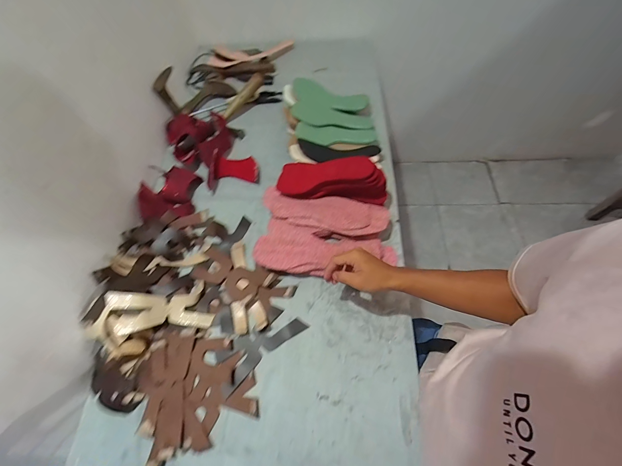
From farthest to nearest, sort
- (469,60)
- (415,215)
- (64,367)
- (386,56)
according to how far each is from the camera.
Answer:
1. (415,215)
2. (386,56)
3. (469,60)
4. (64,367)

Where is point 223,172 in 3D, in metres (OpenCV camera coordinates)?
(-0.252, -0.175, 0.823)

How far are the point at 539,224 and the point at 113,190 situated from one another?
193.2 cm

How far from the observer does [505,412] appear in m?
0.253

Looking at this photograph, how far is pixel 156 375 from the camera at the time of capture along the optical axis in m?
0.586

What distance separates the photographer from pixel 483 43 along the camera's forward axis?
0.826 meters

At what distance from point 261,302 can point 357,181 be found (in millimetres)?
354

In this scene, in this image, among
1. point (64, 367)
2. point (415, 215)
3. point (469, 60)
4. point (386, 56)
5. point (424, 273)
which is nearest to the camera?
point (424, 273)

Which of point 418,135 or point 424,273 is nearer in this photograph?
point 424,273

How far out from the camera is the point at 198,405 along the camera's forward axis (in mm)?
570

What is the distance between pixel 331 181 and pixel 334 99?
37.4 centimetres

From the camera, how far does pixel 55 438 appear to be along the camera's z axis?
0.526 metres

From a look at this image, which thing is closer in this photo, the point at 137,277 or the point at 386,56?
the point at 137,277

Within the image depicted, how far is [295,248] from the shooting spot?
0.657m

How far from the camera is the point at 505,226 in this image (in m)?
1.560

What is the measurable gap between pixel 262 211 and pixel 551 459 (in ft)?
2.250

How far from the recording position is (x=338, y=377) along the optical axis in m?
0.587

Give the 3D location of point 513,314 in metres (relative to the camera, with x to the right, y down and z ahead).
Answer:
(0.294, 0.119, 0.416)

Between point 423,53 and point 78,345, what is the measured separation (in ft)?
4.073

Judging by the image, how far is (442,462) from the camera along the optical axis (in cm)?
32.9

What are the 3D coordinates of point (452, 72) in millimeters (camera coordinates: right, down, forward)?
(516, -588, 1047)

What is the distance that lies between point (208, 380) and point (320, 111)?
30.99 inches

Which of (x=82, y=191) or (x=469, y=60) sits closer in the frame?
(x=82, y=191)
